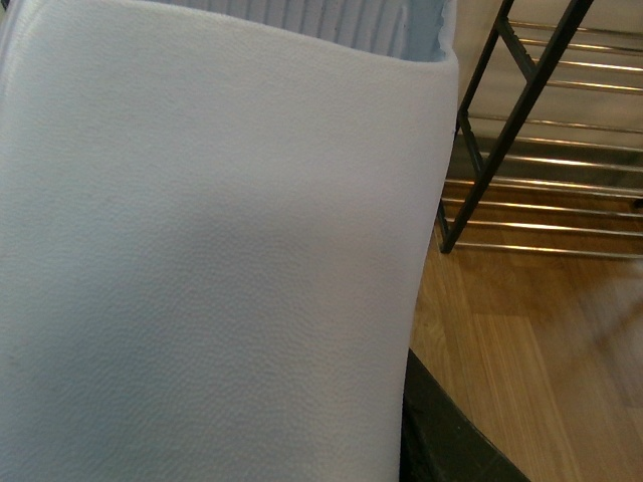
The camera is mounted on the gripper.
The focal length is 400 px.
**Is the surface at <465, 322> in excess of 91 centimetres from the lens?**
No

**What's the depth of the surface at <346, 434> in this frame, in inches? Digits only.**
2.5

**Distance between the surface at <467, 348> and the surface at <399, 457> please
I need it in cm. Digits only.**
56.2

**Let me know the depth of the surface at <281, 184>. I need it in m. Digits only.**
0.062

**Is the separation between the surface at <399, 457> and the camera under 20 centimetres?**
Yes

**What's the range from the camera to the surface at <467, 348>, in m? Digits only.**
0.580

